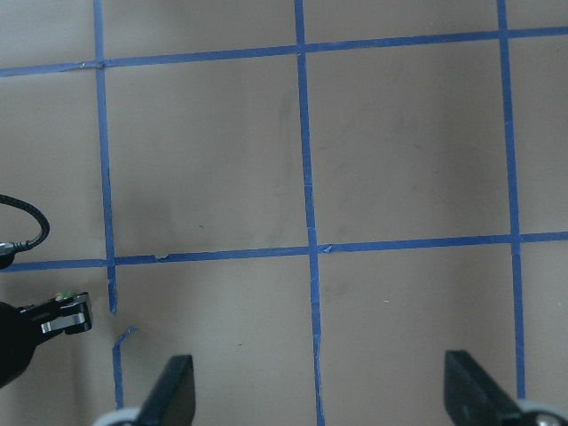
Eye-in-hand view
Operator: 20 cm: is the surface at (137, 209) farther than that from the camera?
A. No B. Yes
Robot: B.
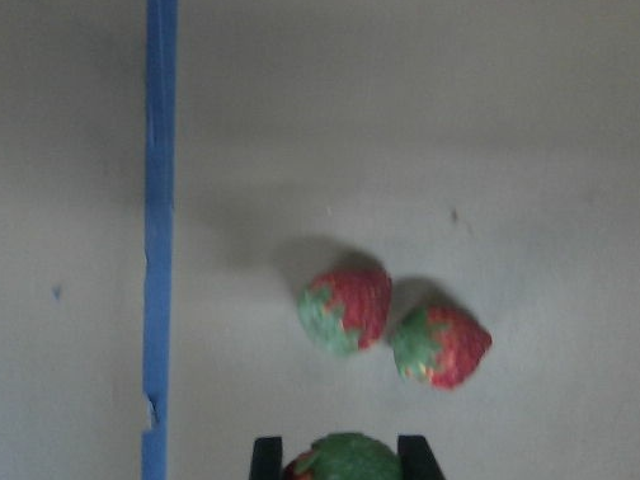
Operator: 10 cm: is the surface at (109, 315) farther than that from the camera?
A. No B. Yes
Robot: B.
